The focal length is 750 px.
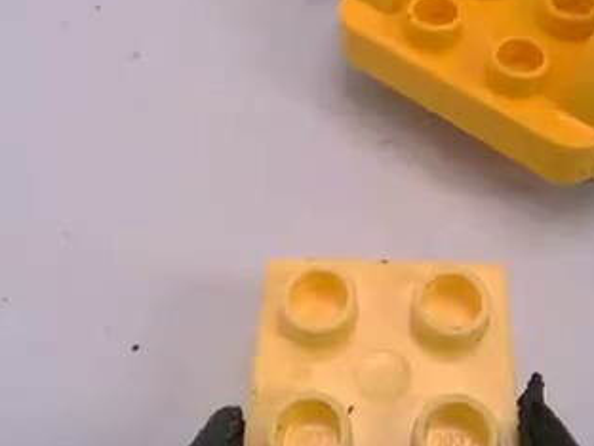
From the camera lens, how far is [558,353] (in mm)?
112

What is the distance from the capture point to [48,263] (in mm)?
129

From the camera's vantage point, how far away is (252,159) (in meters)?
0.137

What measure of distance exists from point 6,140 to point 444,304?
94mm

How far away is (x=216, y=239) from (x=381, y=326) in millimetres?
47

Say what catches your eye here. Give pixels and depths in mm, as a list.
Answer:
- pale yellow four-stud block [381,368]: 86 mm

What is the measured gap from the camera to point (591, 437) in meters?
0.105

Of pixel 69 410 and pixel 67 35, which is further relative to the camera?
pixel 67 35

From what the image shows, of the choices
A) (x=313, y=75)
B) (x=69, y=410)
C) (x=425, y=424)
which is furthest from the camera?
(x=313, y=75)

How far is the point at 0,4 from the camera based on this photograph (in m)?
0.164

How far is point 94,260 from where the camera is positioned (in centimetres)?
12.9

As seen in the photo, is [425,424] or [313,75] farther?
[313,75]

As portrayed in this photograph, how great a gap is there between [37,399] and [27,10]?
0.087 meters

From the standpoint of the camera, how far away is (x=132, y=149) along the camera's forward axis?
140mm

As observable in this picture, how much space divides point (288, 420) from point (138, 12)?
0.351 ft

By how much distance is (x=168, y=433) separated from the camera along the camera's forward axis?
0.112 metres

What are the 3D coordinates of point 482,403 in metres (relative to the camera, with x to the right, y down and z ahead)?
(0.021, 0.020, 0.082)

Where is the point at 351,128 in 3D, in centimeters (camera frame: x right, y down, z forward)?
(1.0, -1.8, 13.8)
